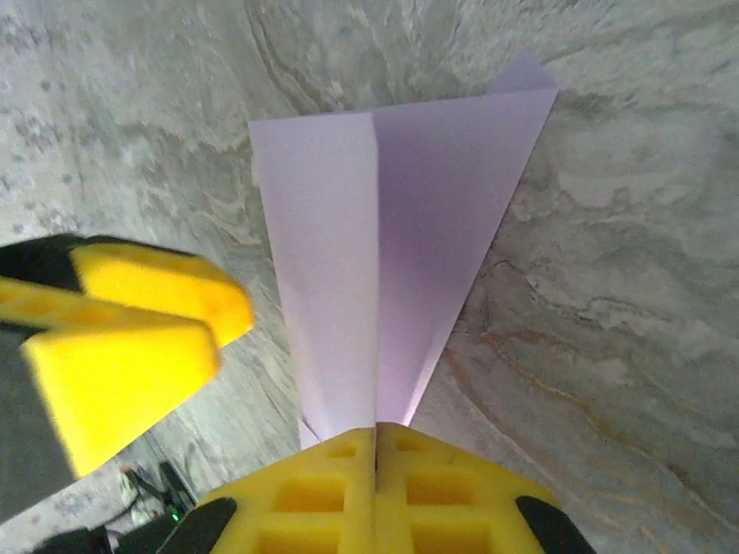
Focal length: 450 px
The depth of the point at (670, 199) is 7.0 centimetres.
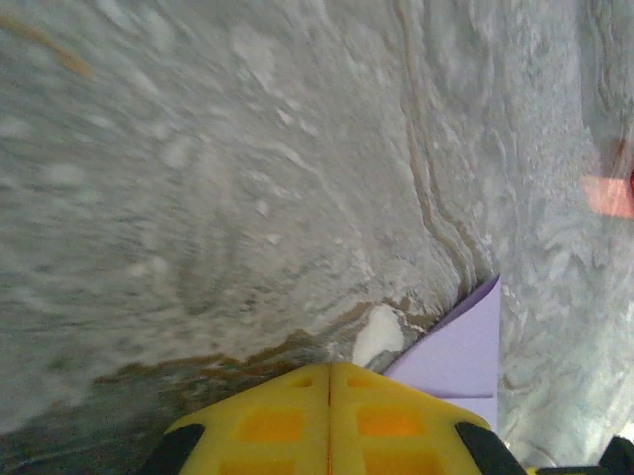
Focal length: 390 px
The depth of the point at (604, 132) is 18.9 centimetres.
